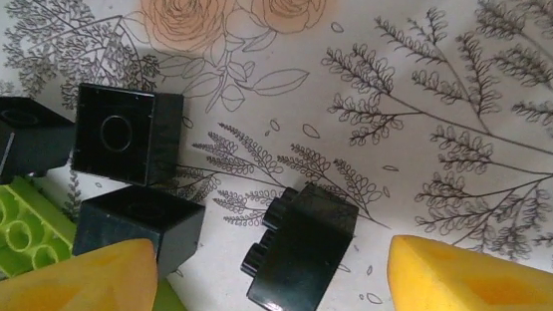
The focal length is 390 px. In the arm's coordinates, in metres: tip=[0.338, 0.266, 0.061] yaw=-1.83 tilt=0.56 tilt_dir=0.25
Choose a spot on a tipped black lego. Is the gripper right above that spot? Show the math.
Tipped black lego: at (300, 254)
Where the gripper would land: (287, 240)
Error right in the image ~ 0.004 m
Error up in the image ~ -0.003 m
Image right, in the arm's axes = (cos(yaw), sin(yaw)) = (cos(-1.83), sin(-1.83)) = (-0.256, -0.967)
Image up, in the arm's axes = (-sin(yaw), cos(yaw)) = (0.967, -0.256)
Move = error right * image right + error up * image up = 0.004 * (-0.256, -0.967) + (-0.003) * (0.967, -0.256) = (-0.004, -0.003) m
New position = tip + move = (0.338, 0.266) + (-0.004, -0.003) = (0.334, 0.263) m
Length of the move = sqrt((-0.004)**2 + (-0.003)**2) = 0.005 m
Lined up (within 0.02 m)? 0.005 < 0.02, so yes
